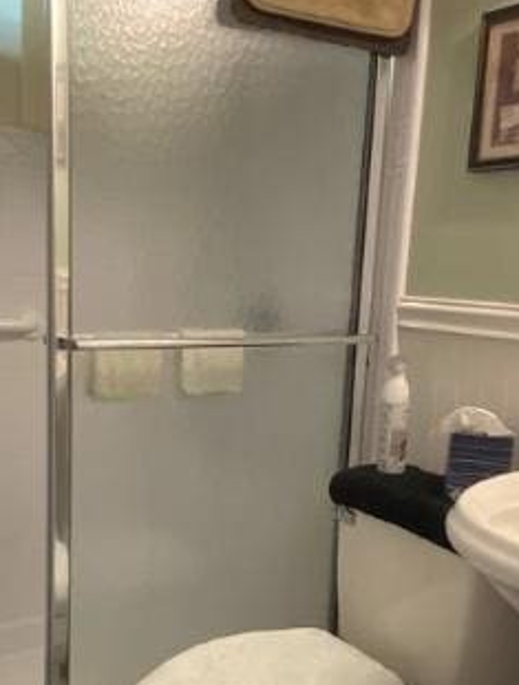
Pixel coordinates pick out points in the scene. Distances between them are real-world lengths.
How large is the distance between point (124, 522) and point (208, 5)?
1041 mm

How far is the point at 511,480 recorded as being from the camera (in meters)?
1.28

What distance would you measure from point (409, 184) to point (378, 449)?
0.58 meters

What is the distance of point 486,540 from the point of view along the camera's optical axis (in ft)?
3.40

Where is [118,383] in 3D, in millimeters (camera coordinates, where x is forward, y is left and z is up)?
(1602, 274, -84)

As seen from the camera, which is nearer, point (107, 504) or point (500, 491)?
point (500, 491)

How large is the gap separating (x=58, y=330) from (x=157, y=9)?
2.08ft

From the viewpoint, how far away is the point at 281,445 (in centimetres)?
187

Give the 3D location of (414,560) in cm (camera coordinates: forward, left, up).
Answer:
(148, -29, -41)

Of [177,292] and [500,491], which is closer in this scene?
[500,491]

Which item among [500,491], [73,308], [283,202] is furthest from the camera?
[283,202]

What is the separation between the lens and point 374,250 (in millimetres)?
1870

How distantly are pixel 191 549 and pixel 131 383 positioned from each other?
0.41 m

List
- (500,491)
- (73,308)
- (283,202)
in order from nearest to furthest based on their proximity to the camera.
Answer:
(500,491)
(73,308)
(283,202)

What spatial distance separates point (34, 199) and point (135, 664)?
128cm

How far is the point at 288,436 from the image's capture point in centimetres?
188

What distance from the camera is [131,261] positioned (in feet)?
5.27

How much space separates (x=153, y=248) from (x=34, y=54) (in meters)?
0.75

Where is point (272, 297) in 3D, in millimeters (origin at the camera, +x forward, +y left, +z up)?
(1807, -31, 95)

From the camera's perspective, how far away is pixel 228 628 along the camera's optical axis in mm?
1835

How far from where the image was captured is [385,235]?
1.85m

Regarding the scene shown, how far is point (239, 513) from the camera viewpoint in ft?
6.00

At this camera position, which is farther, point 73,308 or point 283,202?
point 283,202
